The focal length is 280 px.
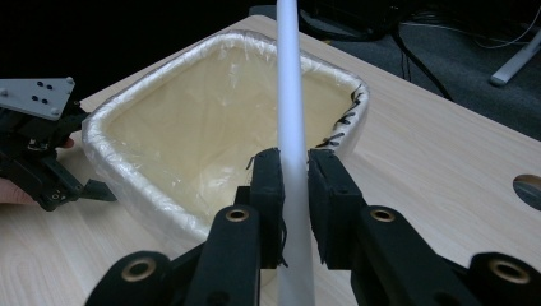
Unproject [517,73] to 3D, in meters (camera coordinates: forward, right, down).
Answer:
(1.417, 1.278, -0.415)

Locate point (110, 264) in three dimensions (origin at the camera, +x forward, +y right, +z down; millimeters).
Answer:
(275, -159, 111)

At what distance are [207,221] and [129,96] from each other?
131 millimetres

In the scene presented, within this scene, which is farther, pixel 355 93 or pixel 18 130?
pixel 18 130

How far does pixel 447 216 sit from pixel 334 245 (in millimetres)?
278

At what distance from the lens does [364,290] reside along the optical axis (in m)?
0.070

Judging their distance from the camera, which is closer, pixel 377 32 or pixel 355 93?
pixel 355 93

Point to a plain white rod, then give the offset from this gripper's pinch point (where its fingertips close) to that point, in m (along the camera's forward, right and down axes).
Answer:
(290,96), offset (0.010, 0.000, -0.034)

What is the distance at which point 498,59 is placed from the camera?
1.499 metres

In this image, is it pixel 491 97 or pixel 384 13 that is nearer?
pixel 491 97

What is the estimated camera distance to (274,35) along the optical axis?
1.738 feet

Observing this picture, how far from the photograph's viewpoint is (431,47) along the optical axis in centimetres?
158.7

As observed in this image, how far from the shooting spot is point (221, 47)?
0.256m

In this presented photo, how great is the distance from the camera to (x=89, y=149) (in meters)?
0.179

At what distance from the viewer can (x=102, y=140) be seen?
180 mm

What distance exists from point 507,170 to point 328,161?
353mm

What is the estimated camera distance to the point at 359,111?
181mm

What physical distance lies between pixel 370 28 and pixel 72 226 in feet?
5.804
